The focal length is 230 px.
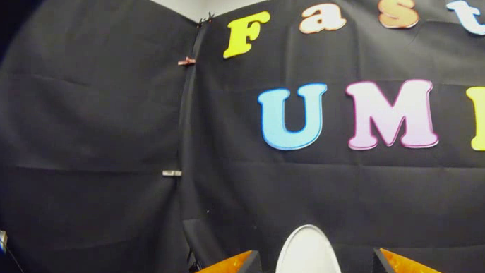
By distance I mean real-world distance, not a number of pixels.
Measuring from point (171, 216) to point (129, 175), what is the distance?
14.27 inches

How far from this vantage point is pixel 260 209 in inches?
38.95

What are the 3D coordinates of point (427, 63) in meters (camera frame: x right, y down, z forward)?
(0.722, -0.391, 0.689)

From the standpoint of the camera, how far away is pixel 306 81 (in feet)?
3.21

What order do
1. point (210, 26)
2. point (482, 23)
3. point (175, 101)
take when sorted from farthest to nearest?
point (210, 26)
point (175, 101)
point (482, 23)

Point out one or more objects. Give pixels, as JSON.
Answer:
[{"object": "black cloth wall", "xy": [95, 180]}]

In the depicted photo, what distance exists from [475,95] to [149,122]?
1527 millimetres

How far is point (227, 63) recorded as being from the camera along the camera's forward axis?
1.28m

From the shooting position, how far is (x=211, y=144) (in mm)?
1215

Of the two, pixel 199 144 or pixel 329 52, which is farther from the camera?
pixel 199 144

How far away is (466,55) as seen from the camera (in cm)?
58.8

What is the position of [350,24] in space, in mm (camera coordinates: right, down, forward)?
(463, -654, 925)

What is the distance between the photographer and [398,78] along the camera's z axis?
74.9 centimetres

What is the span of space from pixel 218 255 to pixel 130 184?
0.65 meters

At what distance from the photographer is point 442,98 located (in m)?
0.63

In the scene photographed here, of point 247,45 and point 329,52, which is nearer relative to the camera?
point 329,52

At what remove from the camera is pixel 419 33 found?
0.73 meters

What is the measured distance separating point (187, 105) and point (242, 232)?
2.827ft
